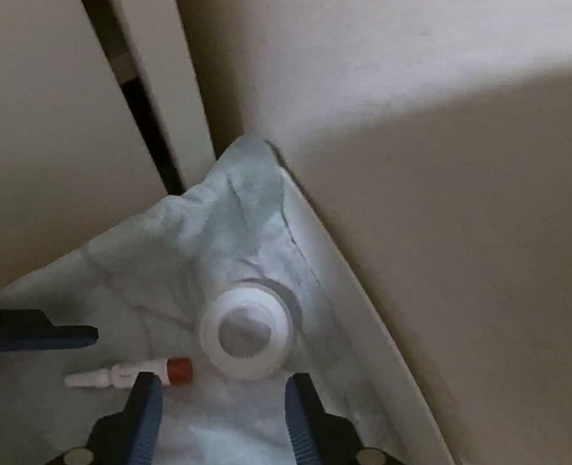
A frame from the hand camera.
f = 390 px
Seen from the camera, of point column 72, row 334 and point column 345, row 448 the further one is point column 72, row 334.
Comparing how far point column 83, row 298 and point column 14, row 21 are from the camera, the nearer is point column 14, row 21.
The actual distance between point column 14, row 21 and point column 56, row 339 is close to 130 mm.
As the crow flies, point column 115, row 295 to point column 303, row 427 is 127 mm.
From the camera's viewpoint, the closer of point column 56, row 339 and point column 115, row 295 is point column 56, row 339.
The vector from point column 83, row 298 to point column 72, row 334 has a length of 42 mm.
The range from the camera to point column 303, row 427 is 92 mm.
